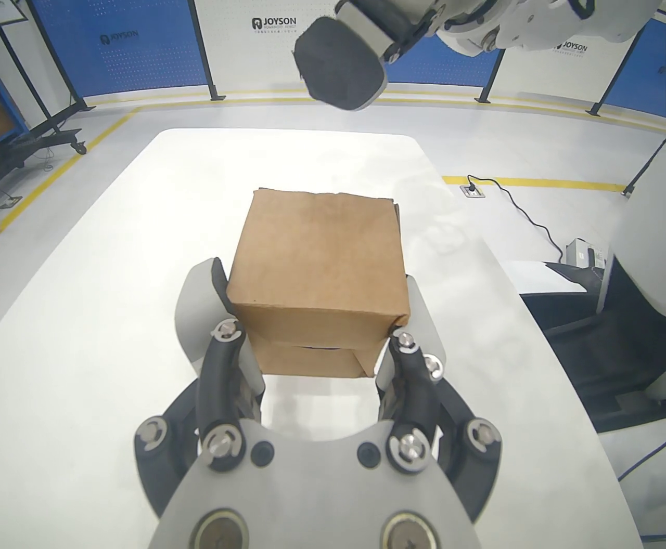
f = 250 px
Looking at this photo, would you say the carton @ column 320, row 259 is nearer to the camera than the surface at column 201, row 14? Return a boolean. True
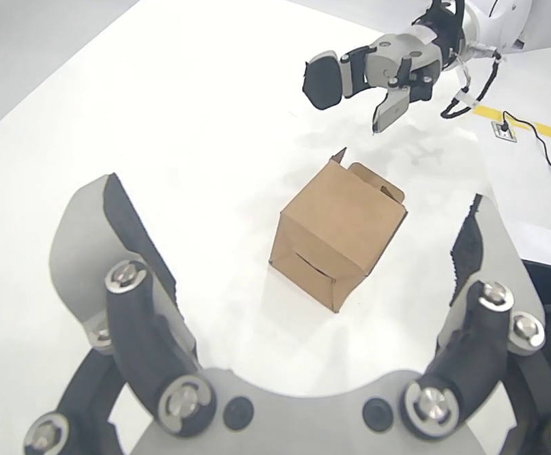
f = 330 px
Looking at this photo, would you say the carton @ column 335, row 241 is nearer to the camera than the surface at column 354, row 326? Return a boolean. True
